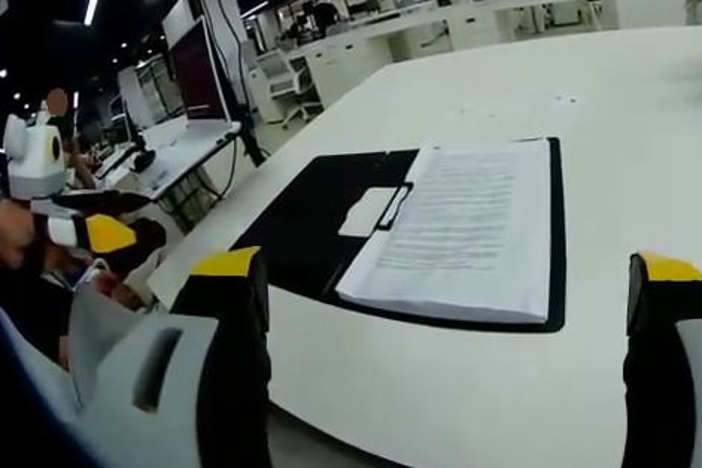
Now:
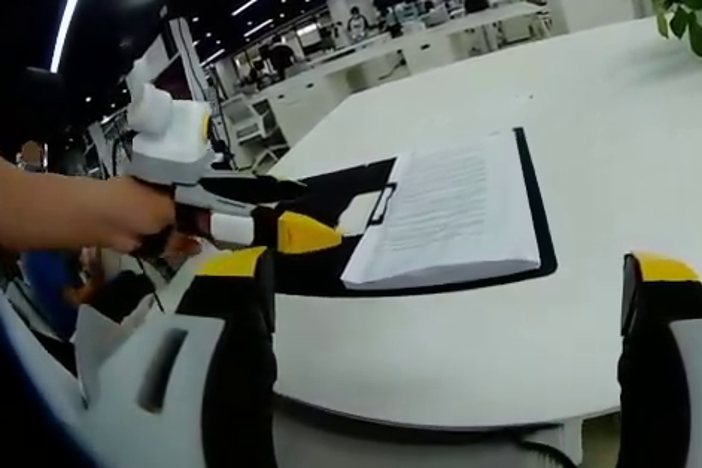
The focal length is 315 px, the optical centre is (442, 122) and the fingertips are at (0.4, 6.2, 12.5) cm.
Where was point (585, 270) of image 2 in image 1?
[594, 322]
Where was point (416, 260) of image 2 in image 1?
[417, 287]
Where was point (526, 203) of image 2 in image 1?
[547, 238]
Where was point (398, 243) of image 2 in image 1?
[402, 261]
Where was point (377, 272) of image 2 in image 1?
[374, 290]
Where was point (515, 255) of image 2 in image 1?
[521, 305]
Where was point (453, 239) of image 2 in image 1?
[460, 270]
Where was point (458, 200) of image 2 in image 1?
[475, 221]
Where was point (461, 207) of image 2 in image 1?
[476, 232]
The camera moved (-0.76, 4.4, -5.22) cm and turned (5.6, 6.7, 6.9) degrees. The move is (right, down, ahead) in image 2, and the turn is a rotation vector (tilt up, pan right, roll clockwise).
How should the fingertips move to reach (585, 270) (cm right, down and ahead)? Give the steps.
In image 1: (594, 322)
Lens distortion: too large to triangulate
Depth ≈ 24.2 cm
Right of the camera ≈ 12.9 cm
Down from the camera ≈ 13.4 cm
Offset = (right, down, depth) − fingertips = (12.9, 13.4, 24.2) − (0.4, 6.2, 12.5) = (12.5, 7.2, 11.7) cm
Between the fingers? no
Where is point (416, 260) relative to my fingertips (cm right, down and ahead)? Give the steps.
In image 1: (417, 287)
Lens distortion: too large to triangulate
Depth ≈ 31.0 cm
Right of the camera ≈ -2.7 cm
Down from the camera ≈ 14.5 cm
Offset = (right, down, depth) − fingertips = (-2.7, 14.5, 31.0) − (0.4, 6.2, 12.5) = (-3.1, 8.3, 18.5) cm
Between the fingers? no
